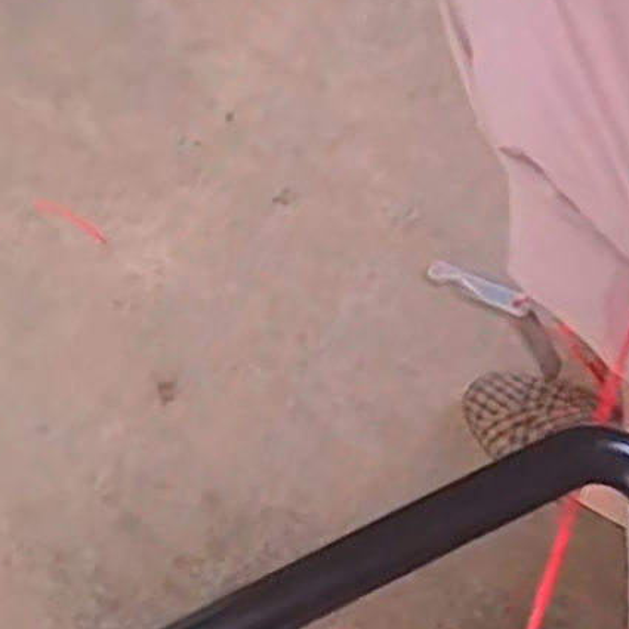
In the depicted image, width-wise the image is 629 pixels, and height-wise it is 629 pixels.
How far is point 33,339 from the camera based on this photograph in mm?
854

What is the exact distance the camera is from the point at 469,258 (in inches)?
34.59

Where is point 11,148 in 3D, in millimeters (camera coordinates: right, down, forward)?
(-270, -146, 917)

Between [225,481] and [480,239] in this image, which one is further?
[480,239]

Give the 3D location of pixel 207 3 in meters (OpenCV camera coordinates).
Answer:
(-0.097, -0.277, 0.953)

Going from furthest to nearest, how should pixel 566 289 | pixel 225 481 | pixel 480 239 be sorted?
pixel 480 239
pixel 225 481
pixel 566 289

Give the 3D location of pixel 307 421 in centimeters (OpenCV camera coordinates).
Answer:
(-0.6, 8.7, 82.9)

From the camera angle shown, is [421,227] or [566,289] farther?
[421,227]

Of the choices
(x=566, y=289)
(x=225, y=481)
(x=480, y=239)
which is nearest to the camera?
(x=566, y=289)

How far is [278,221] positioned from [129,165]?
143 mm

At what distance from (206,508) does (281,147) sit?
0.324 meters

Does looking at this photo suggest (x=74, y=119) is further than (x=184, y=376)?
Yes

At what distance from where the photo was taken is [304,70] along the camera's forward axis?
932 mm

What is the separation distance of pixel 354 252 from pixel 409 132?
128 millimetres

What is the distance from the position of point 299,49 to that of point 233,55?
60 mm

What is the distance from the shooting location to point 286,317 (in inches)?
33.57

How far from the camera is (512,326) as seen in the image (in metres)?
0.852

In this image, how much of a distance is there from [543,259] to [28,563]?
463 millimetres

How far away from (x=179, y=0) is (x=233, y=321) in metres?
0.310

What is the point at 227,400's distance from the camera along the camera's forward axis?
32.74 inches

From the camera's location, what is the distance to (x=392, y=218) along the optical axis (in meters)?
0.889

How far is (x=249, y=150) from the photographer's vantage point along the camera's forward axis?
2.976ft

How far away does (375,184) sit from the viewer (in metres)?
0.903
